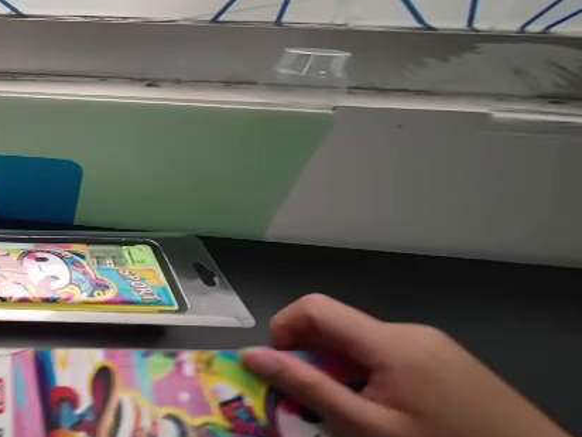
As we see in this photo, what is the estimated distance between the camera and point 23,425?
19.1 cm

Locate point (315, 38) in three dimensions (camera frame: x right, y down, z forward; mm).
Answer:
(26, -204, 453)

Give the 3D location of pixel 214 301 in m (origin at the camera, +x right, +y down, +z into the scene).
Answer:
(-0.044, 0.078, 0.350)

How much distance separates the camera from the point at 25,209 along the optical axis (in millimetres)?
411

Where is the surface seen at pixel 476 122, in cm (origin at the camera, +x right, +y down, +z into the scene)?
(12.8, -10.4, 49.6)

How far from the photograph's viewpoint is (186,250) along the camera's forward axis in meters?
0.389

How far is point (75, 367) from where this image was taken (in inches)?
8.51

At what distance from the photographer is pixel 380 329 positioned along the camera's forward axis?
28.2 cm

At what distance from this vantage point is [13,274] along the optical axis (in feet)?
0.961

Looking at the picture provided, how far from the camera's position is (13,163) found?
37.4cm

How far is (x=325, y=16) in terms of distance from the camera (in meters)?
0.445

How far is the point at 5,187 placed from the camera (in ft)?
1.268
